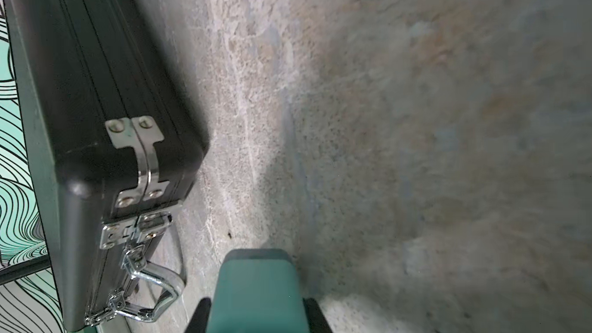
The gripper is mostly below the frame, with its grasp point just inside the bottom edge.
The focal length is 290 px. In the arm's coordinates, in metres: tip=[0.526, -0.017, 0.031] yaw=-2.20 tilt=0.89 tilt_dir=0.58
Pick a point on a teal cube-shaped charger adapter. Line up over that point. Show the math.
Teal cube-shaped charger adapter: at (255, 328)
Going straight down, the gripper lands at: (306, 282)
Error right in the image ~ 0.020 m (measured parallel to the ground, though from here the point appears left of the landing spot)
Error up in the image ~ 0.017 m (measured parallel to the ground, though from here the point appears below the landing spot)
Image right, in the arm's axes = (cos(yaw), sin(yaw)) = (cos(-2.20), sin(-2.20)) = (-0.589, -0.808)
Image up, in the arm's axes = (-sin(yaw), cos(yaw)) = (0.808, -0.589)
Move = error right * image right + error up * image up = 0.020 * (-0.589, -0.808) + 0.017 * (0.808, -0.589) = (0.002, -0.026) m
Target = tip + move = (0.526, -0.017) + (0.002, -0.026) = (0.528, -0.043) m
Length of the move = sqrt(0.002**2 + (-0.026)**2) = 0.026 m
Lined up before the move (within 0.02 m)? 0.026 >= 0.02, so no
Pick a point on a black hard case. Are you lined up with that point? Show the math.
Black hard case: at (83, 73)
Going straight down, the gripper lands at: (306, 282)
Error right in the image ~ -0.086 m
Error up in the image ~ 0.075 m
Image right, in the arm's axes = (cos(yaw), sin(yaw)) = (cos(-2.20), sin(-2.20)) = (-0.589, -0.808)
Image up, in the arm's axes = (-sin(yaw), cos(yaw)) = (0.808, -0.589)
Move = error right * image right + error up * image up = -0.086 * (-0.589, -0.808) + 0.075 * (0.808, -0.589) = (0.111, 0.025) m
Target = tip + move = (0.526, -0.017) + (0.111, 0.025) = (0.637, 0.008) m
Length of the move = sqrt(0.111**2 + 0.025**2) = 0.114 m
Lined up (within 0.02 m)? 0.114 >= 0.02, so no
